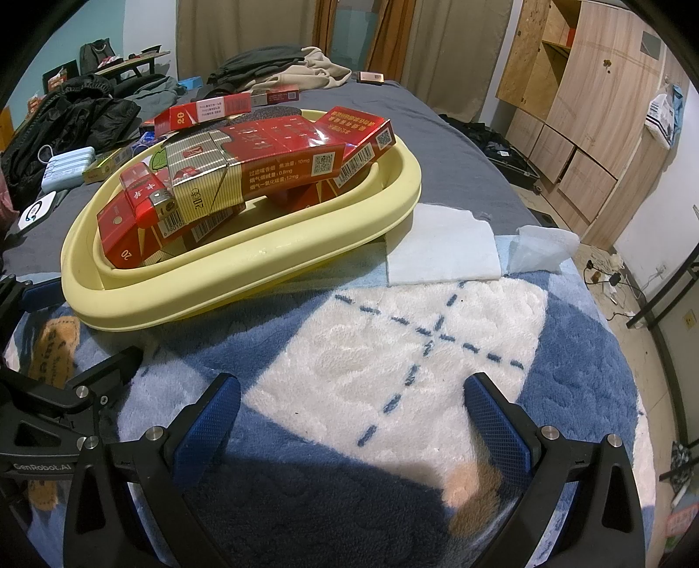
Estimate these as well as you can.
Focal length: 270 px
Which one's further back, point <385, 462> or point <413, 259>?
Options: point <385, 462> | point <413, 259>

point <413, 259>

whats closer to the camera point <506, 247> or point <574, 214>
Options: point <506, 247> | point <574, 214>

point <506, 247>

How far is point <281, 208> from me, looking through this camera?
Options: 0.163 metres | 0.326 metres | 0.041 metres | 0.082 metres

0.163 metres

Find the distance between point <441, 299> and the camera.
Options: 0.129 metres | 0.262 metres

0.129 metres

Point <521, 228> is how far from the camera?
Options: 0.094 metres | 0.139 metres

0.139 metres

How far apart are point <281, 208> and point <441, 299> in real space, point to point?
Options: 0.113 metres | 0.231 metres | 0.056 metres | 0.027 metres

0.113 metres

